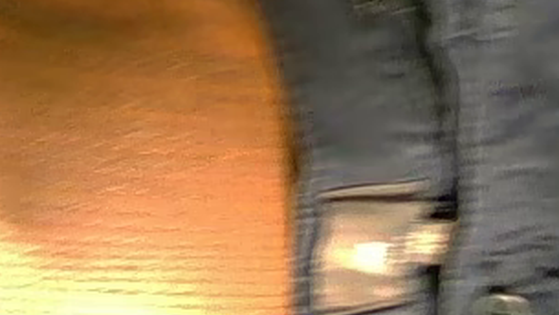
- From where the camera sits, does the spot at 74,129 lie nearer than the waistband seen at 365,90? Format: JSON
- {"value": true}
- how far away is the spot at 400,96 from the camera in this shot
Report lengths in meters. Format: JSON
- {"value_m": 0.180}
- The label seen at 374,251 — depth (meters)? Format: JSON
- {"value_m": 0.185}
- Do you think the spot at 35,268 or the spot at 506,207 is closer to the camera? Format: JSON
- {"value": "spot at 35,268"}
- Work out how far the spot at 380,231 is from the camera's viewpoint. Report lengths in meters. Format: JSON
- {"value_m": 0.184}
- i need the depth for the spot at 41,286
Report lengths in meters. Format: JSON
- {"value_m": 0.153}
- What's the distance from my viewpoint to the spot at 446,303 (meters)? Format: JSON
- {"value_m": 0.196}
